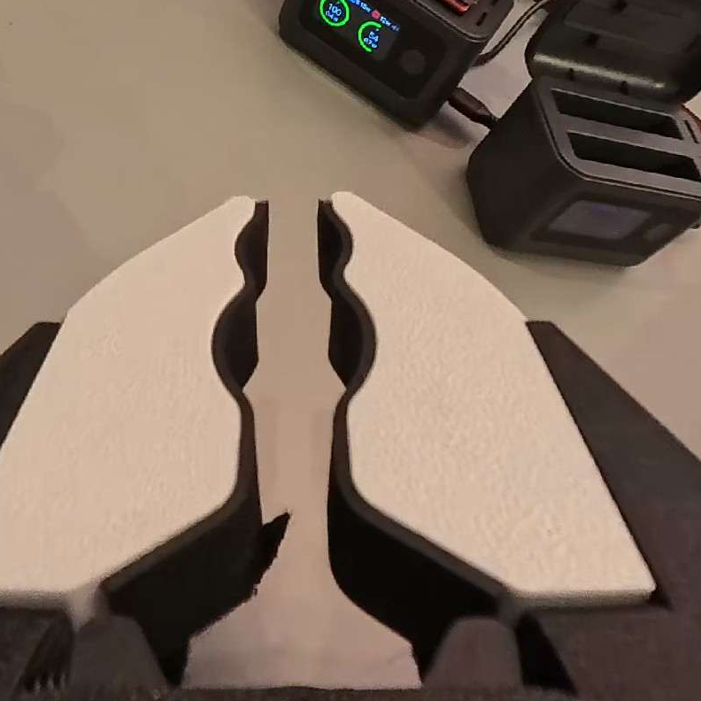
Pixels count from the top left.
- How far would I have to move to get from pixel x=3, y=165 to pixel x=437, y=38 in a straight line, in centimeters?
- About 15.3cm, straight-line.
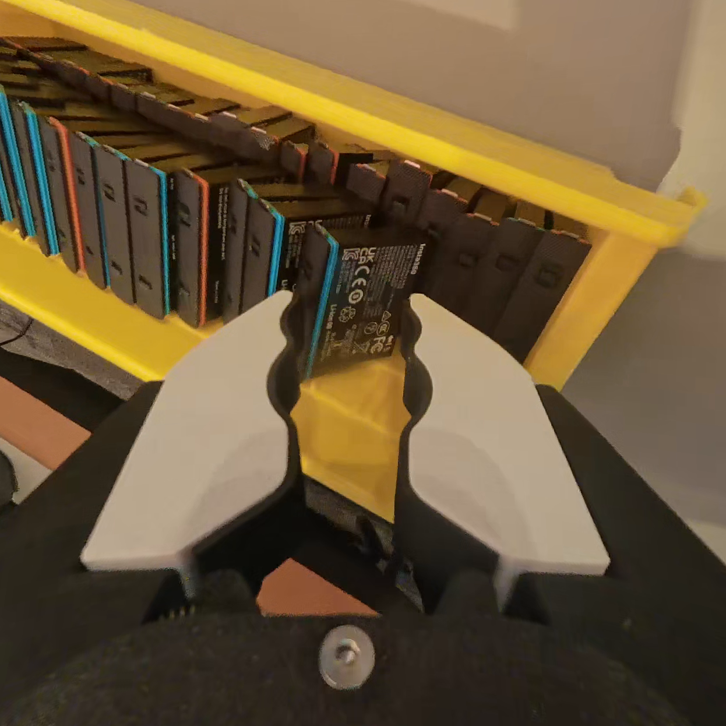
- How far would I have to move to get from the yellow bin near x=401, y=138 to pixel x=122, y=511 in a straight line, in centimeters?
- About 7.7cm, straight-line.
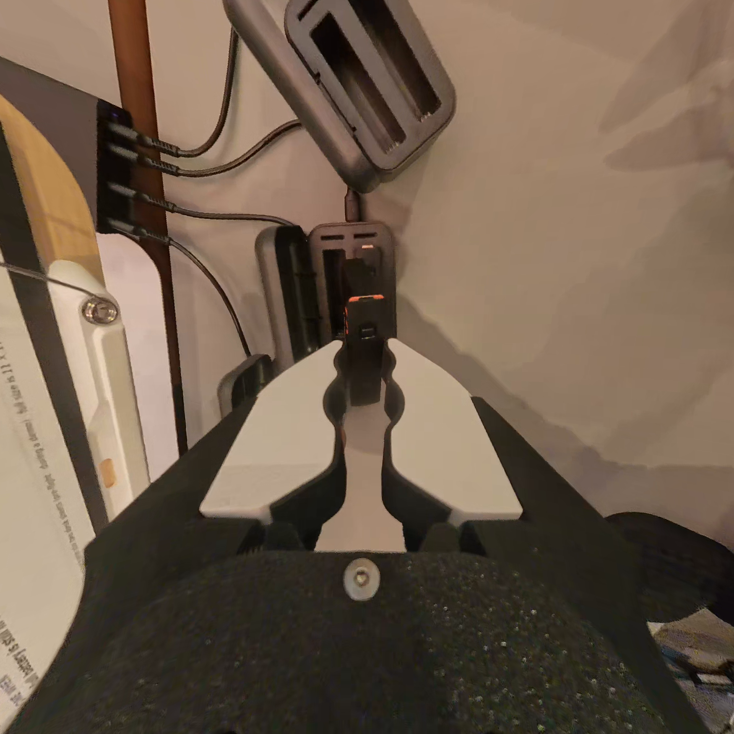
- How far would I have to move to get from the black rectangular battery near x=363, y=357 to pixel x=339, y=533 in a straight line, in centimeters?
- About 27.0cm, straight-line.
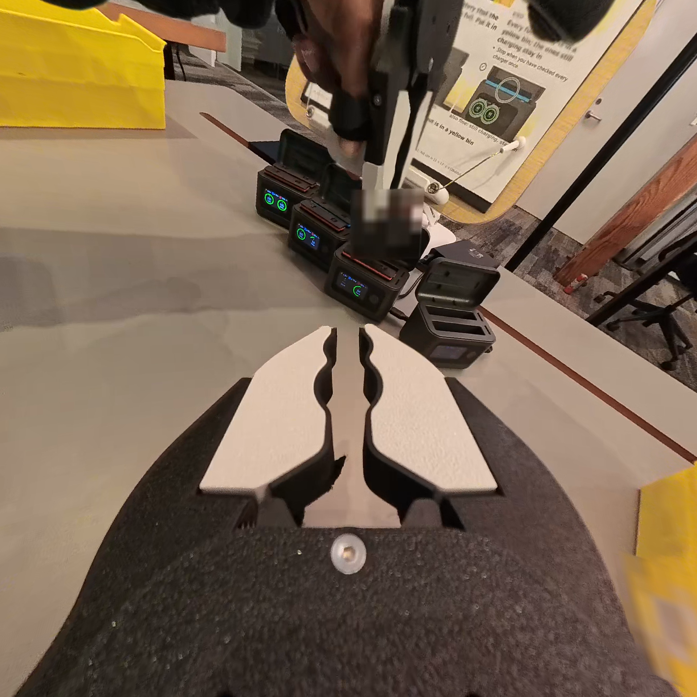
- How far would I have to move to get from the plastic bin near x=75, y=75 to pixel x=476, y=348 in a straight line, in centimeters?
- About 55.5cm, straight-line.
